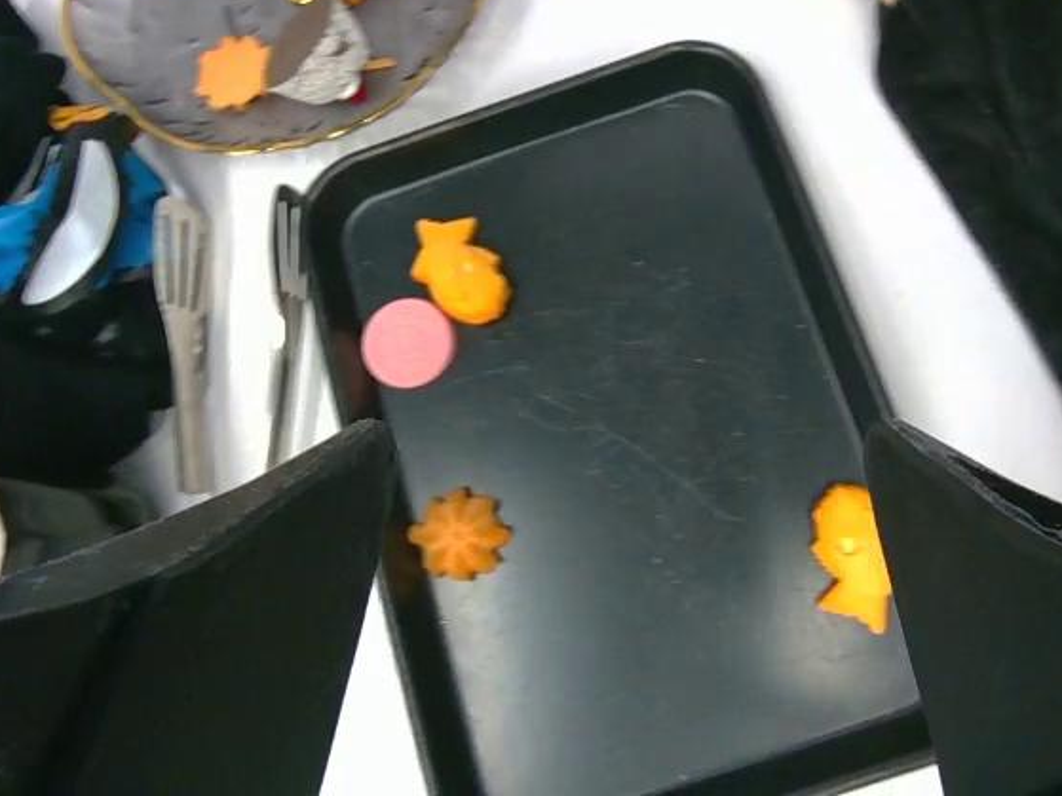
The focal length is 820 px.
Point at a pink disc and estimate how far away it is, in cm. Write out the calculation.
Position in the image: (407, 339)
Edge pixels: (375, 377), (439, 312)
Span in pixels = sqrt((439 - 375)^2 + (377 - 312)^2) = 91 px
Actual span ≈ 4.4 cm
Depth = focal length * actual span / span in pixels = 820 * 4.4 / 91 = 39.6 cm
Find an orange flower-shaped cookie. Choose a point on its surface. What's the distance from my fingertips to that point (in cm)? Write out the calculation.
Where the fingertips would meet: at (627, 435), depth ≈ 15.0 cm
Orange flower-shaped cookie: at (458, 534), depth ≈ 37.8 cm
Ahead = object depth - fingertip depth = 37.8 - 15.0 = 22.8 cm
Right of the fingertips ≈ -8.0 cm
Down from the fingertips ≈ 7.2 cm
Straight-line distance = sqrt(ahead^2 + right^2 + down^2) = sqrt(22.8^2 + (-8.0)^2 + 7.2^2) = 25.2 cm
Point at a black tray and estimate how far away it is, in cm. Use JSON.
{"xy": [637, 667], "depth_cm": 36.7}
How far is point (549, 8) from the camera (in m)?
0.443
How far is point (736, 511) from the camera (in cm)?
37.7
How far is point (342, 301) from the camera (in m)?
0.409
